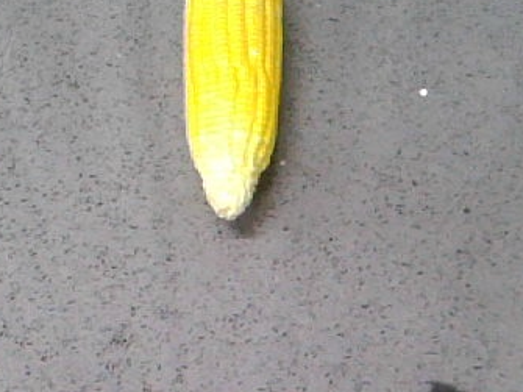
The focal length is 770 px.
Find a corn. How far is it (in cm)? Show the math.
Position in the image: (231, 60)
Edges: (185, 77), (280, 77)
Apparent size = 280 − 185 = 95 px
Actual size ≈ 4.5 cm
Distance = focal length × actual size ÷ apparent size = 770 × 4.5 ÷ 95 = 36.5 cm
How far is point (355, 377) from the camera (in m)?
0.305
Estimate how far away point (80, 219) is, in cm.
35.9
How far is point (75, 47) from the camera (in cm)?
43.5
